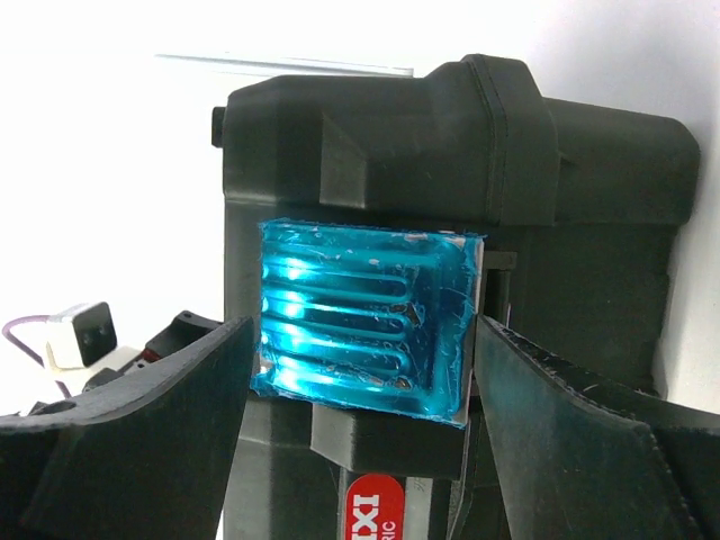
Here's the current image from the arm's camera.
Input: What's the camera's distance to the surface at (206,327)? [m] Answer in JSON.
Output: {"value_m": 0.402}
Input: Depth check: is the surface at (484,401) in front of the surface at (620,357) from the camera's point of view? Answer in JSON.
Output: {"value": true}
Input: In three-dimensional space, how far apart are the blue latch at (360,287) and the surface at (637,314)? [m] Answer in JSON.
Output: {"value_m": 0.154}
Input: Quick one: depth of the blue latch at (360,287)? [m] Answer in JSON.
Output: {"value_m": 0.145}
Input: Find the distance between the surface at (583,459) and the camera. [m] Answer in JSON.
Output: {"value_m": 0.071}
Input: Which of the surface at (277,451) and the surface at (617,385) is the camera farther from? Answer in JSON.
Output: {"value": "surface at (277,451)"}
